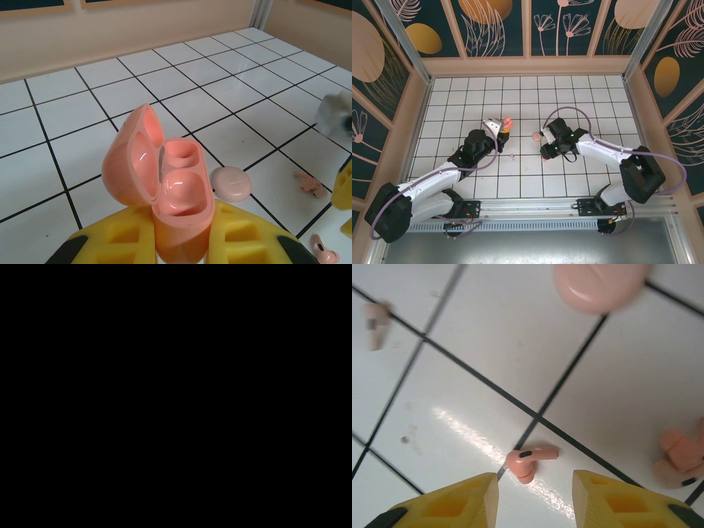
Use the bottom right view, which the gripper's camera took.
At what distance from the camera does the earbud at (529, 461) appear in cm?

13.8 cm

Say the depth of the white tiled table at (489, 345). (in cm)

15.1 cm

Quick one: depth of the pale pink disc at (599, 282) in cm?

11.5 cm

Estimate the real-world distance between the spot at pixel (640, 323) and the earbud at (529, 461). (in cm)

10.4 cm

what is the distance from camera to the spot at pixel (460, 279) minus the distance to the spot at pixel (570, 284)
(in cm)

3.6 cm

Tell which is farther away: the spot at pixel (659, 291) or the spot at pixel (412, 294).

The spot at pixel (412, 294)

